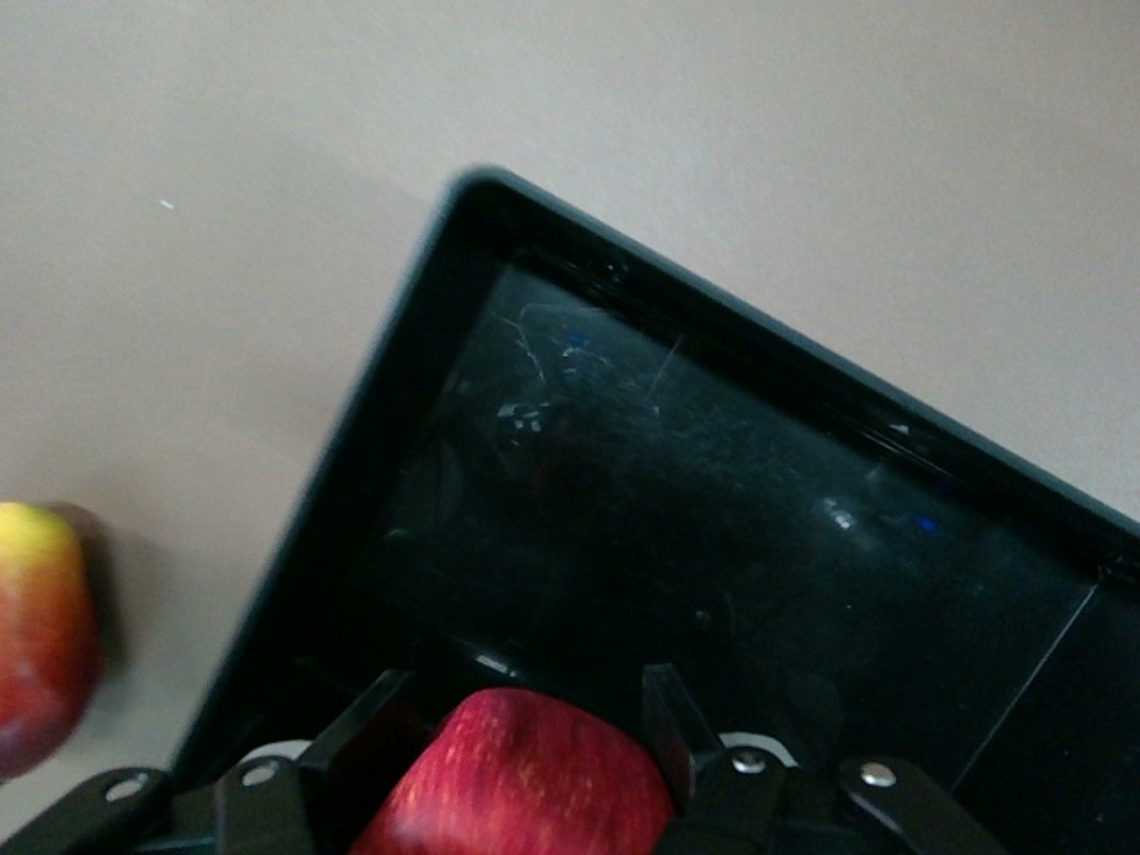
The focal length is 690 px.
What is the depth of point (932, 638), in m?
0.31
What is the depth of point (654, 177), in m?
0.28
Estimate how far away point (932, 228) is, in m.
0.28
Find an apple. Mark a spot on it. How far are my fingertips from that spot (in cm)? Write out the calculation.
Where the fingertips would meet: at (532, 696), depth ≈ 16.4 cm
Apple: at (48, 631), depth ≈ 28.8 cm
Forward = object depth - fingertip depth = 28.8 - 16.4 = 12.4 cm
Right of the fingertips ≈ -21.2 cm
Down from the fingertips ≈ 2.0 cm
Total distance = sqrt(forward^2 + right^2 + down^2) = sqrt(12.4^2 + (-21.2)^2 + 2.0^2) = 24.6 cm
